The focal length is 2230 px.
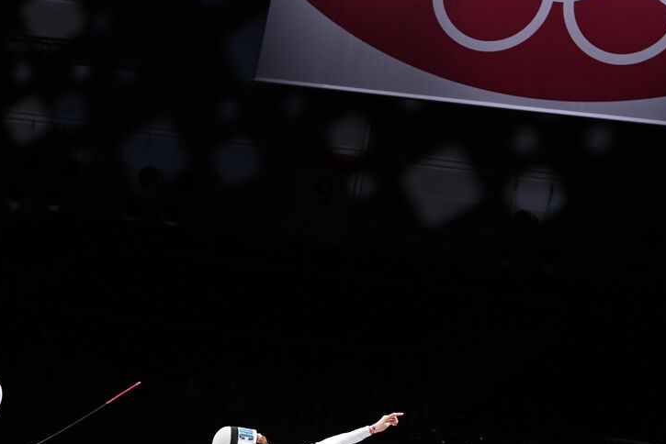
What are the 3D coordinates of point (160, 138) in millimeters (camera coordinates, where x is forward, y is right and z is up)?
(17662, -1369, 659)

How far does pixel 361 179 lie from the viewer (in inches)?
685

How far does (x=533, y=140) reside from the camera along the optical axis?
17.2 m

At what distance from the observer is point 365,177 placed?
17.4 m

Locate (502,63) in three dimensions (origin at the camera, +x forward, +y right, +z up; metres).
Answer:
(15.99, 1.21, 1.13)

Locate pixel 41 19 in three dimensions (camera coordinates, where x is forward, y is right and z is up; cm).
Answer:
(1800, -235, 163)

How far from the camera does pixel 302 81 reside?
16.2 metres

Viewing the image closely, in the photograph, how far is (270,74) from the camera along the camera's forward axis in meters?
16.2

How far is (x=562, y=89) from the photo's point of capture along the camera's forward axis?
15.8 m

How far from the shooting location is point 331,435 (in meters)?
16.6

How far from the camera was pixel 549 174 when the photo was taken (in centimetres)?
1701

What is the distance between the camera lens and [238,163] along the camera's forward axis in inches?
692
